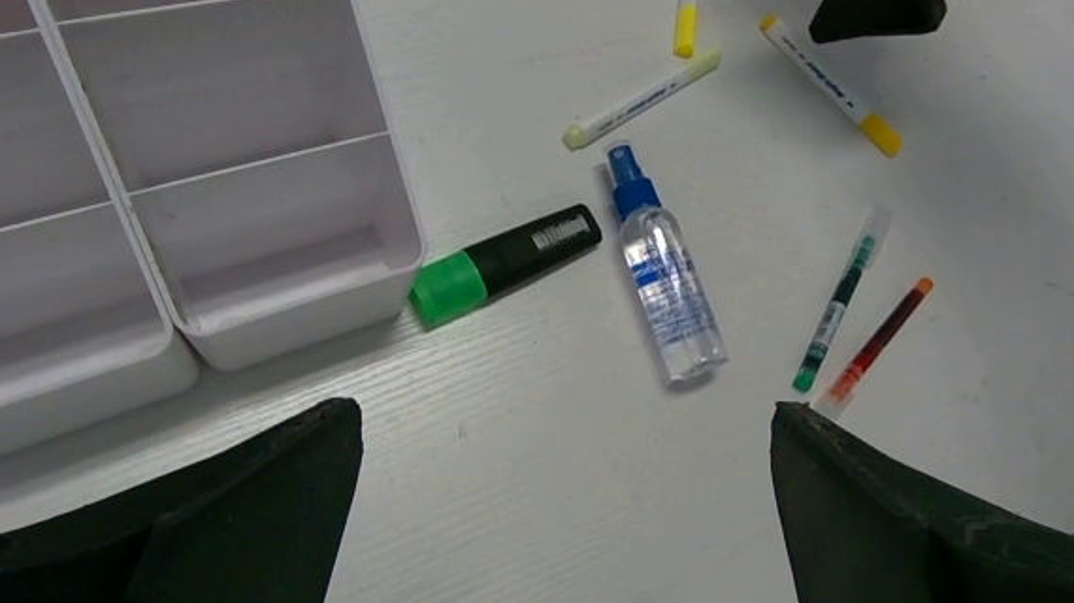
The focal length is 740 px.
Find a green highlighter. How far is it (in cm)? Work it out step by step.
Location: (500, 264)
Endpoints: (493, 237), (515, 287)
Apparent size = sqrt((515 - 493)**2 + (287 - 237)**2) = 55 px
True size ~ 2.7 cm
Depth = focal length * true size / apparent size = 740 * 2.7 / 55 = 36.3 cm
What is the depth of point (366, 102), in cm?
29.5
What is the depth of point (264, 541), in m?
0.107
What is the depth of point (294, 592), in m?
0.118
